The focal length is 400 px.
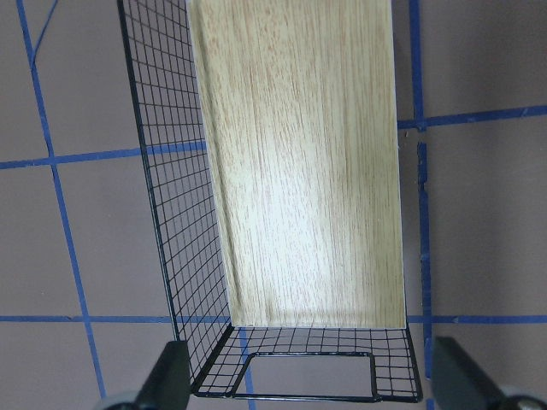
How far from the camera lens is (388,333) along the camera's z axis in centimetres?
48.8

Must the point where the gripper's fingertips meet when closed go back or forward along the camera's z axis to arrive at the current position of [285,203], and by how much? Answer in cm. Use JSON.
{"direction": "forward", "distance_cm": 17.9}

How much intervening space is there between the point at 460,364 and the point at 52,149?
22.11 inches

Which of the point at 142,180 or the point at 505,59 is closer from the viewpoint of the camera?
the point at 505,59

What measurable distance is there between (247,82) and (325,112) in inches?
2.65

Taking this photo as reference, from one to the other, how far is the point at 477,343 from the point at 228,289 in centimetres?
31.6

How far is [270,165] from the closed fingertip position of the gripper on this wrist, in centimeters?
19.6

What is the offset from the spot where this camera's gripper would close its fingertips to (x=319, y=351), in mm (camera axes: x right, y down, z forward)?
(43, 135, 358)

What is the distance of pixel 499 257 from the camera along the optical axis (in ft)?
1.48

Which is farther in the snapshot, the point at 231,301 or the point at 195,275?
the point at 195,275

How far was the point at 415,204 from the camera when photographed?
0.46 metres

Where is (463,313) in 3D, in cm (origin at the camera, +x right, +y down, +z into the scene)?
(22.3, 13.1, 47.3)

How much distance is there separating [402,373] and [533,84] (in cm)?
36.7

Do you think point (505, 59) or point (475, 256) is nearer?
point (505, 59)

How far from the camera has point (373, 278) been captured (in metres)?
0.36

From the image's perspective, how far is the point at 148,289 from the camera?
55.4 centimetres

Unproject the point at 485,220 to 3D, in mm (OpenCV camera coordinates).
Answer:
(235, 19, 444)

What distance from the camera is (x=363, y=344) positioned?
1.654ft

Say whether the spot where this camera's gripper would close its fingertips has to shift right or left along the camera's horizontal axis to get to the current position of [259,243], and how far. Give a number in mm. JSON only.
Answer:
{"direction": "left", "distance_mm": 28}

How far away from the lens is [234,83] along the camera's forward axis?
321 millimetres

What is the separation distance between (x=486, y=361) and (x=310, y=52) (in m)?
0.42

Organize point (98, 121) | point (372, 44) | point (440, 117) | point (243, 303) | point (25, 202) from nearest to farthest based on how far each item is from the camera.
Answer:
point (372, 44), point (243, 303), point (440, 117), point (98, 121), point (25, 202)

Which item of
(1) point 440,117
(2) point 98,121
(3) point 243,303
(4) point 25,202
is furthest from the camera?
(4) point 25,202

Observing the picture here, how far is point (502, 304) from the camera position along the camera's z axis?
0.46m

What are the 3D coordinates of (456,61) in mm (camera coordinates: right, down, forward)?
(188, -151, 414)

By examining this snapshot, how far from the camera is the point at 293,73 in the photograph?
0.31 metres

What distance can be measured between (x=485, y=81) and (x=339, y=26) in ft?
0.66
